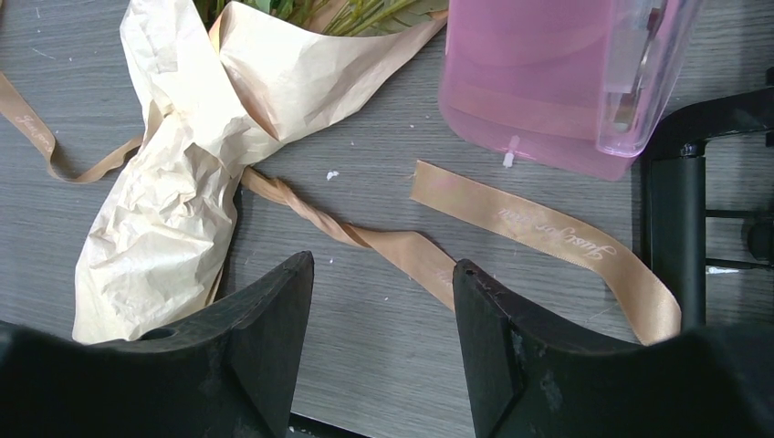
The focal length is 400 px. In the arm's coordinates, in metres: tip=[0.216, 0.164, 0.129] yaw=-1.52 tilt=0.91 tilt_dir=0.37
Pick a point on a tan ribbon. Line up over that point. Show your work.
Tan ribbon: pixel (474, 203)
Spot straight below the gripper: (454, 240)
Offset right in the image ≈ 0.013 m
Offset up in the image ≈ 0.024 m
Image right, in the arm's axes = (cos(yaw), sin(yaw)) = (cos(-1.52), sin(-1.52)) = (0.051, -0.999)
Image up, in the arm's axes = (-sin(yaw), cos(yaw)) = (0.999, 0.051)
Move = offset right * image right + offset up * image up = 0.013 * (0.051, -0.999) + 0.024 * (0.999, 0.051) = (0.025, -0.012) m
Goal = tip + move = (0.216, 0.164) + (0.025, -0.012) = (0.241, 0.152) m
Distance to move = sqrt(0.025^2 + (-0.012)^2) = 0.028 m
Lined up before the move (within 0.02 m)? 0.028 >= 0.02, so no
